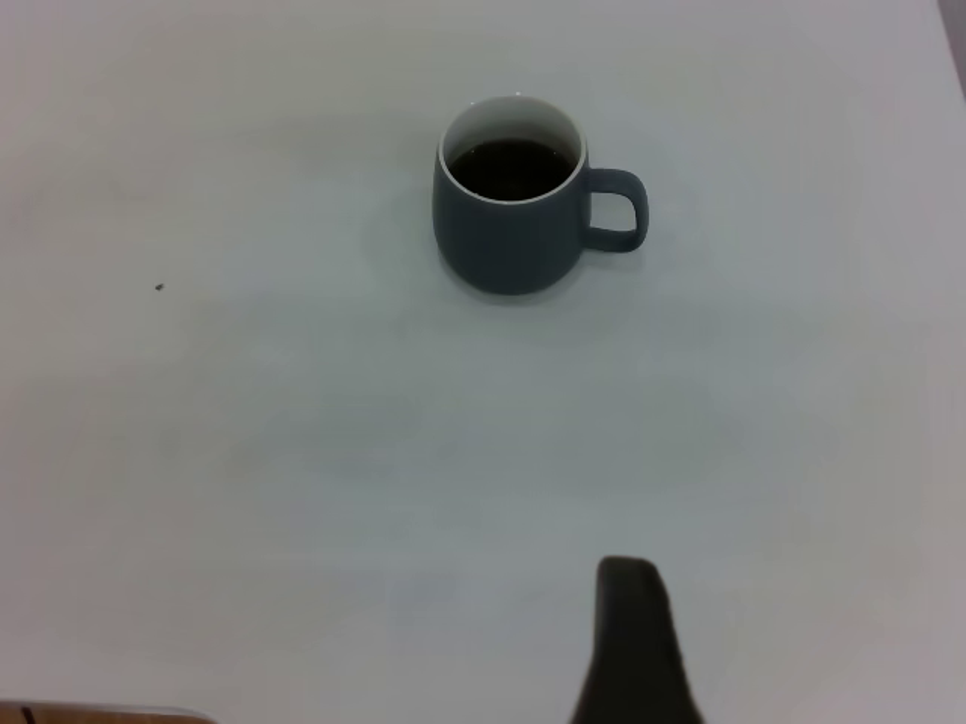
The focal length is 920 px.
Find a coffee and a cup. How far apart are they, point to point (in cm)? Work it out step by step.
Coffee: pixel (510, 169), depth ≈ 53.8 cm
Cup: pixel (507, 248), depth ≈ 50.3 cm
Gap in the image plane ≈ 5.1 cm
Depth gap = 53.8 - 50.3 = 3.5 cm
Distance = sqrt(gap in the image plane^2 + depth gap^2) = sqrt(5.1^2 + 3.5^2) = 6.2 cm
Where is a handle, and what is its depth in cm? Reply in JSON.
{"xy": [625, 184], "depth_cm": 53.2}
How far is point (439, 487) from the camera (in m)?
0.485
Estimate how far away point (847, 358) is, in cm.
52.6
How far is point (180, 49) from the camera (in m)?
0.633
